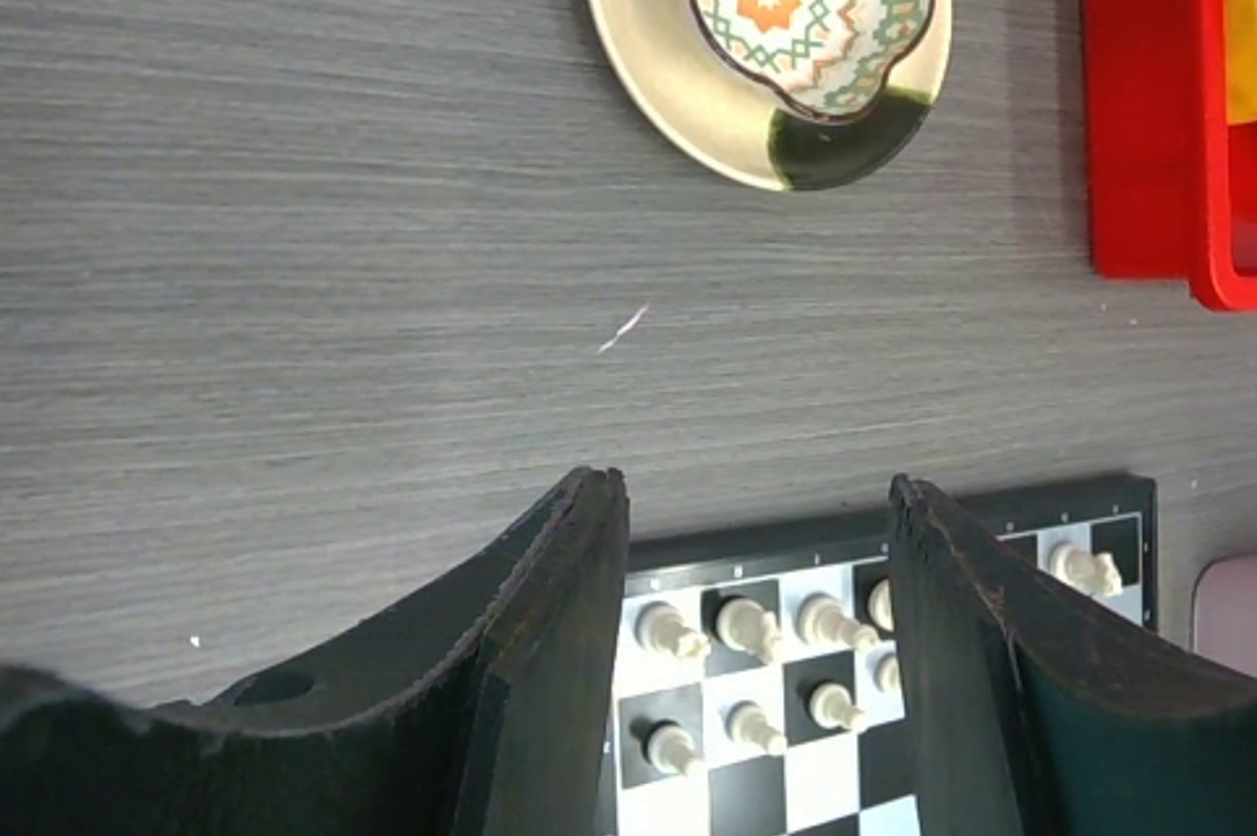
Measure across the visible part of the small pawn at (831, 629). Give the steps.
Actual span ~ 2.8 cm
Endpoints: (802, 606), (859, 651)
Span in the image = sqrt((859 - 802)**2 + (651 - 606)**2) = 73 px
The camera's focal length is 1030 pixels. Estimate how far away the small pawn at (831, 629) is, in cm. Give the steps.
Depth = focal length * actual span / span in the image = 1030 * 2.8 / 73 = 39.5 cm
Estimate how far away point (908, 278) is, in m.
0.416
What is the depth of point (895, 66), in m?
0.393
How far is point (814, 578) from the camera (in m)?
0.375
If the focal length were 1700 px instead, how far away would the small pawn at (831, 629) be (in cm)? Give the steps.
Depth = focal length * actual span / span in the image = 1700 * 2.8 / 73 = 65.2 cm
